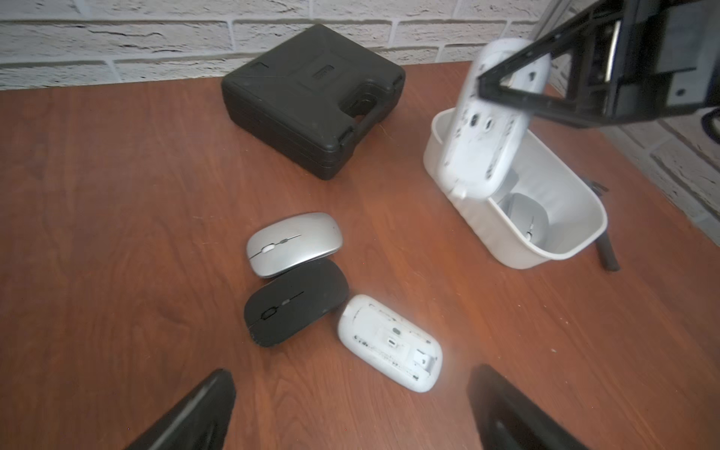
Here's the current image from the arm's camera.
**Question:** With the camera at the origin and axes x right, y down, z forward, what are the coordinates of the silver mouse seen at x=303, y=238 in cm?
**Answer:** (-5.9, 0.8, 29.1)

